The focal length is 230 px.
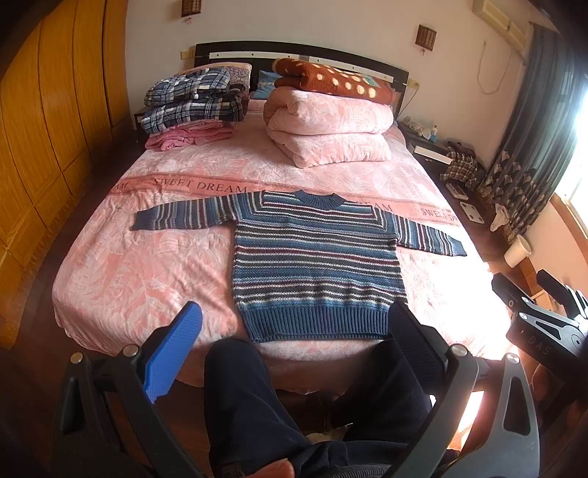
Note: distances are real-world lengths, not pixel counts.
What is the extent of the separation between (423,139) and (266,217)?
1.879m

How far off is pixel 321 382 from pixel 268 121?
1.226 metres

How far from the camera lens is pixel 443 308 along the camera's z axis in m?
0.582

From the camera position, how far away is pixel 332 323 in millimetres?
508

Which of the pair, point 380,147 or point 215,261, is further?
point 380,147

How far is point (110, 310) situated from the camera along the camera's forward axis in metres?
0.433

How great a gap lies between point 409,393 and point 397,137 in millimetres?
1780

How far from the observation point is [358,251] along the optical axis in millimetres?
681

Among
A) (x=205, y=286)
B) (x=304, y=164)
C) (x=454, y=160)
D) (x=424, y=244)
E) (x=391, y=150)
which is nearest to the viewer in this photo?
(x=205, y=286)

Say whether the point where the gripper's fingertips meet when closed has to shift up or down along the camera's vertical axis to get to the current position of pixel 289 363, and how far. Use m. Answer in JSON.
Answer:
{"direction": "down", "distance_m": 0.261}

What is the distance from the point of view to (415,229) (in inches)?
31.38

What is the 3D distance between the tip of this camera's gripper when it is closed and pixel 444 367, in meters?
0.090

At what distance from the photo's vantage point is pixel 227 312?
1.615ft

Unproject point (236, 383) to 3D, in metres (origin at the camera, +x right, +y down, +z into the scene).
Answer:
(-0.109, 0.266, 0.353)

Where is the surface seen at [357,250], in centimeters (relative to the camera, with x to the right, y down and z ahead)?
(19.4, 2.9, 68.4)

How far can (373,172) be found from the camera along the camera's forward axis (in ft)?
3.511

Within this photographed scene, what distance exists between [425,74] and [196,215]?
234.6 cm

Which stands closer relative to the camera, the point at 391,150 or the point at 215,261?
the point at 215,261

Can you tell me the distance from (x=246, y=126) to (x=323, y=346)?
1248mm

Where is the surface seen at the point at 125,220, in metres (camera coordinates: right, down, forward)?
(-0.609, -0.075, 0.645)

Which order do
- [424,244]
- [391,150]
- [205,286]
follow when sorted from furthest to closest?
[391,150] → [424,244] → [205,286]

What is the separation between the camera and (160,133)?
0.958 metres

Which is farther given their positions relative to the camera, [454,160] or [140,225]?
[454,160]

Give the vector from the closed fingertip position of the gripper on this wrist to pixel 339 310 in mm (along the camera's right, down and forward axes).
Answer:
(110, 138, 405)

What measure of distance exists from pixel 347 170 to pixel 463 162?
6.350 ft

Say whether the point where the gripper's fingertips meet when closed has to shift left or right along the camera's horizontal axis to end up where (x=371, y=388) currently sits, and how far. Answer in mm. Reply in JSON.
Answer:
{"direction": "right", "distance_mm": 176}

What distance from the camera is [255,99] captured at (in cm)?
144.0
